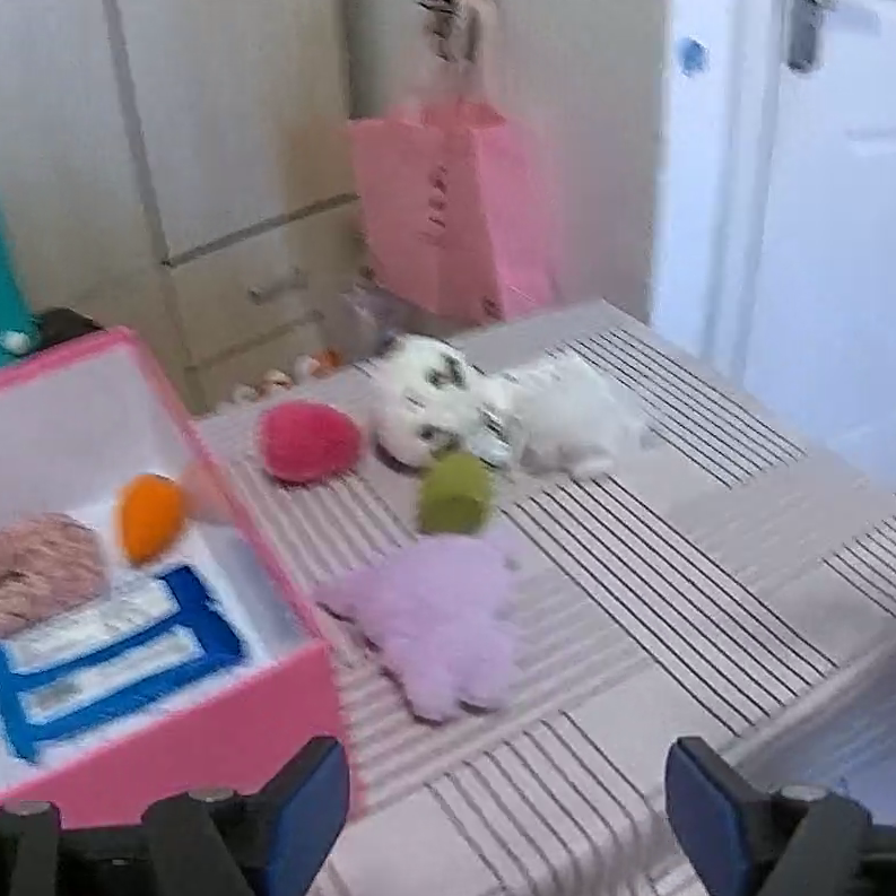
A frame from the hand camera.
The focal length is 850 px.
Q: To centre the red fluffy ball in a zoomed-in view, which direction should the view window pan, left or right?
A: Left
Q: Pulling the red fluffy ball to centre it in the picture: is the leading edge its right or left side?
A: Right
